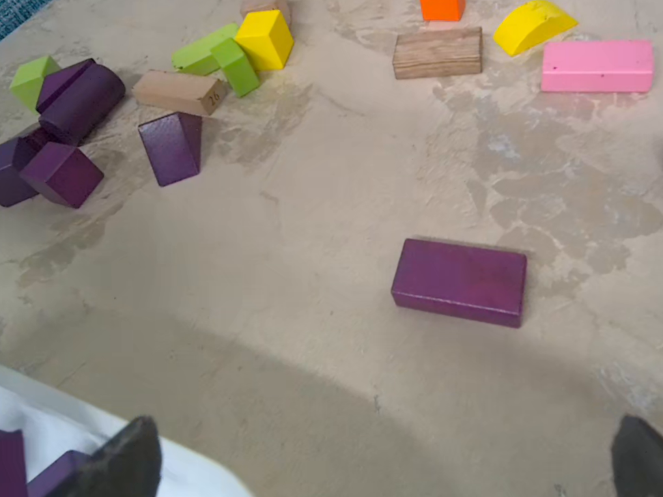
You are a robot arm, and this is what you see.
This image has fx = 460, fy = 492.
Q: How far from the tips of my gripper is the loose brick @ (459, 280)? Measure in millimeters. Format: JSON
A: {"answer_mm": 122}
